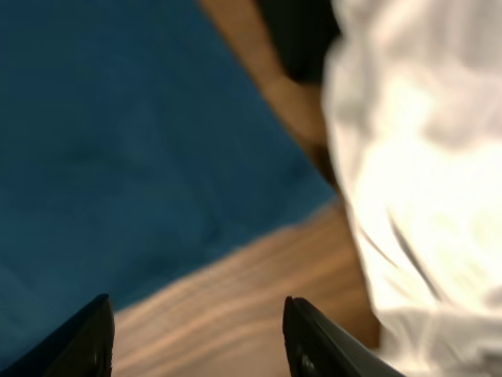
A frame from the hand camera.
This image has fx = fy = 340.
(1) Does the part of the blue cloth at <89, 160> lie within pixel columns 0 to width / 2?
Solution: Yes
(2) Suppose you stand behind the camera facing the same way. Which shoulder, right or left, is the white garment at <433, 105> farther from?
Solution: Left
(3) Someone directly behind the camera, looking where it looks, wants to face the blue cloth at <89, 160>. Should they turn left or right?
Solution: Left
